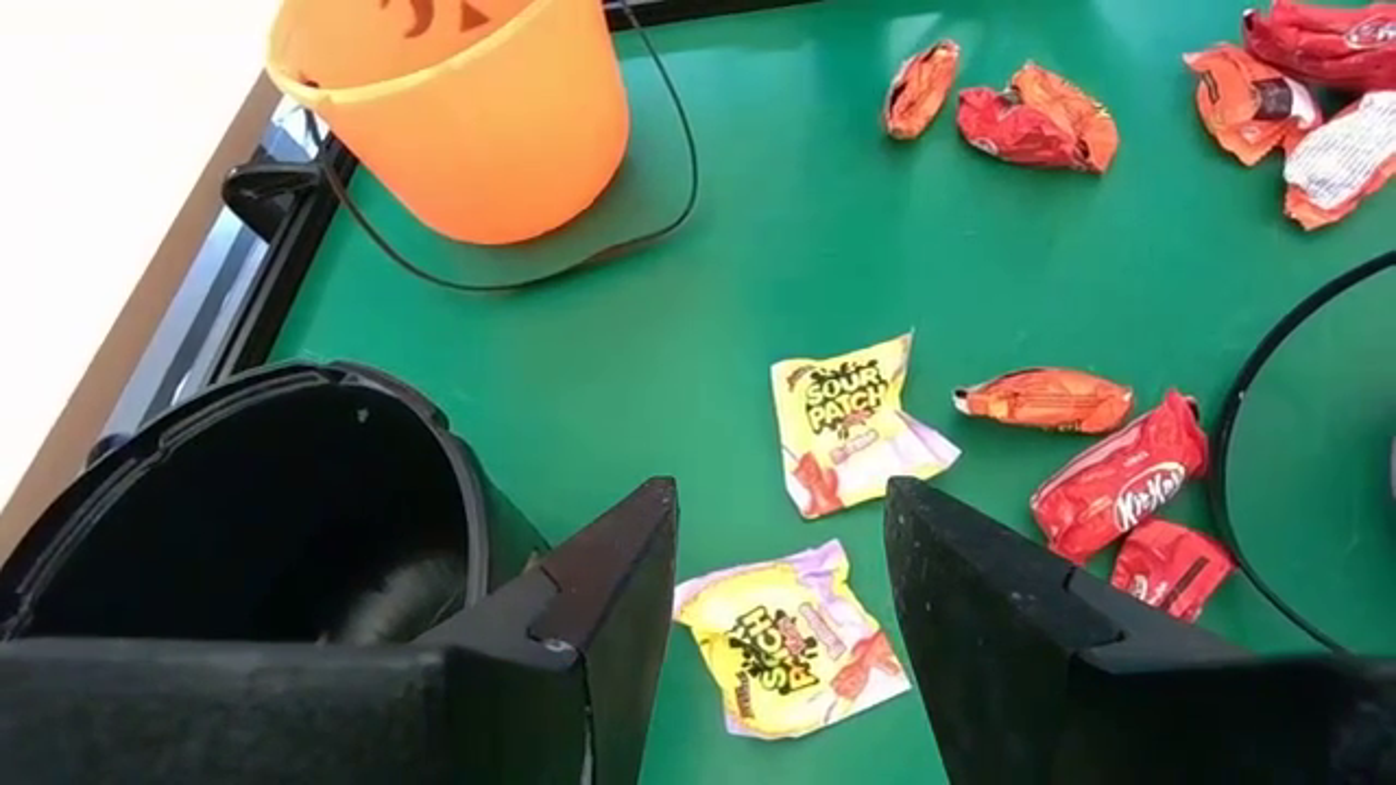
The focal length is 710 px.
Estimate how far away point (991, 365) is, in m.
0.33
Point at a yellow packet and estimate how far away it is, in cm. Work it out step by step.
Pixel: (792, 642)
Opposite edges: (752, 565), (827, 725)
Span in pixels = sqrt((827 - 752)**2 + (725 - 565)**2) = 177 px
True span ~ 6.5 cm
Depth = focal length * true span / span in pixels = 710 * 6.5 / 177 = 26.1 cm
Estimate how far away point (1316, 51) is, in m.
0.34
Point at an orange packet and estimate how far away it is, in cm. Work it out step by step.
Pixel: (1054, 400)
Opposite edges: (956, 389), (1130, 406)
Span in pixels = sqrt((1130 - 956)**2 + (406 - 389)**2) = 175 px
True span ~ 7.1 cm
Depth = focal length * true span / span in pixels = 710 * 7.1 / 175 = 28.8 cm
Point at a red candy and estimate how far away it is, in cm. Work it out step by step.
Pixel: (1122, 478)
Opposite edges: (1046, 533), (1198, 427)
Span in pixels = sqrt((1198 - 1046)**2 + (533 - 427)**2) = 185 px
True span ~ 7.5 cm
Depth = focal length * true span / span in pixels = 710 * 7.5 / 185 = 28.8 cm
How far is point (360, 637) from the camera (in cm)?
31.6
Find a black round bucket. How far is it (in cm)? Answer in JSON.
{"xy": [293, 515], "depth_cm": 28.6}
